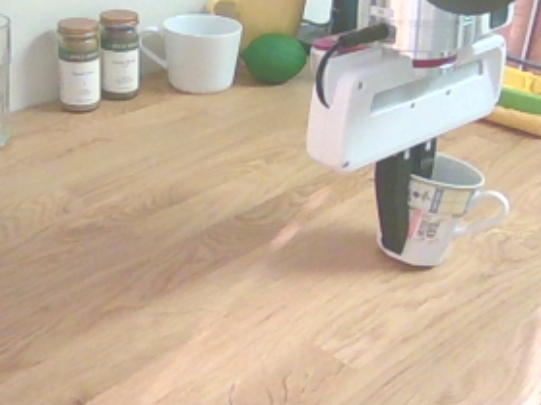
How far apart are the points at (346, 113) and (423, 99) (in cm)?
8.7
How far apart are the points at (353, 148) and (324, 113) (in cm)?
3.2
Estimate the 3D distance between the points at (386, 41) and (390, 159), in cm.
10.1
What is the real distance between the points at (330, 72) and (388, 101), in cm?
5.6
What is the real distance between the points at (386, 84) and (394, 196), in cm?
10.9
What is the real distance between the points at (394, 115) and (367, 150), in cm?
3.5
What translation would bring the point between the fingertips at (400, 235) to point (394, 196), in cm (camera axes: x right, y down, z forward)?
-1.2, -3.4, -2.9
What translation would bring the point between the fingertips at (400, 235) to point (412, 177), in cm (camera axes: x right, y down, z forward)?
0.1, -5.0, -3.3
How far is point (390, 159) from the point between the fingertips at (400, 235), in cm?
8.0
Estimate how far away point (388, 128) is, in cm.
54.7
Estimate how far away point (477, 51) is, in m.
0.59
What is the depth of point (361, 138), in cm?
53.0
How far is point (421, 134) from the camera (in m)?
0.58
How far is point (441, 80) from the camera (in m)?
0.58
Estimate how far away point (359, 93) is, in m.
0.52
